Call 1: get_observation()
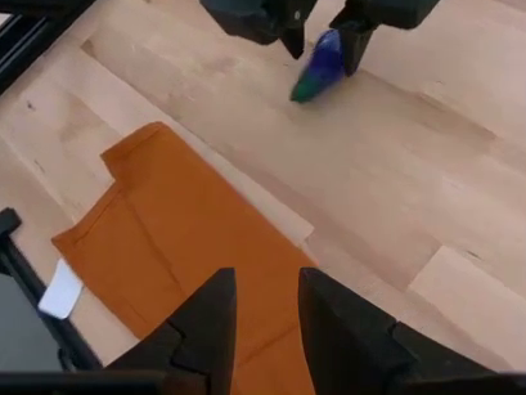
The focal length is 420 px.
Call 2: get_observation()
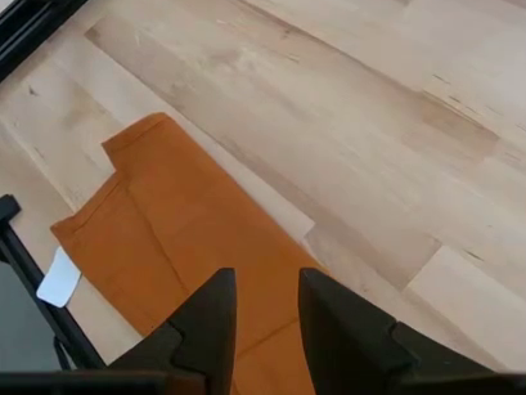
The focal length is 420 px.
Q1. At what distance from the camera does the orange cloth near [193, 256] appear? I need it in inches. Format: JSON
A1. {"result_in": 13.2}

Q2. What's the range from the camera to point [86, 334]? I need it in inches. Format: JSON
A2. {"result_in": 13.3}

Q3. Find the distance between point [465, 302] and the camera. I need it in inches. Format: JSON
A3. {"result_in": 11.2}

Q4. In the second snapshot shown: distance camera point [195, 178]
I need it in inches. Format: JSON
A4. {"result_in": 14.3}

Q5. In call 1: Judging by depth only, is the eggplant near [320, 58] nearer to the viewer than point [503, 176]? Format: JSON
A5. {"result": false}

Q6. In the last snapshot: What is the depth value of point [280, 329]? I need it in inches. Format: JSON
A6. {"result_in": 11.6}

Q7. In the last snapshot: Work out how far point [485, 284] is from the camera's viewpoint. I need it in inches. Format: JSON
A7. {"result_in": 11.3}

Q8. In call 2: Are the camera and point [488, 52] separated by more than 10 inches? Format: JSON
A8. {"result": true}

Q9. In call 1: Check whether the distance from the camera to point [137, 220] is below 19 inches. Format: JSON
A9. {"result": true}

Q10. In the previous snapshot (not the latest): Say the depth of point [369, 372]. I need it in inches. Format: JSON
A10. {"result_in": 2.6}

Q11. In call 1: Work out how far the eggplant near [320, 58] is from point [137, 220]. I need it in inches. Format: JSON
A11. {"result_in": 8.5}

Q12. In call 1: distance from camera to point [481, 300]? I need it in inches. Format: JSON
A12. {"result_in": 11.1}

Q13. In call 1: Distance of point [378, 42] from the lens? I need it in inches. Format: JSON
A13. {"result_in": 15.3}

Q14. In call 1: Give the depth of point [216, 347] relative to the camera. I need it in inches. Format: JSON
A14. {"result_in": 2.6}

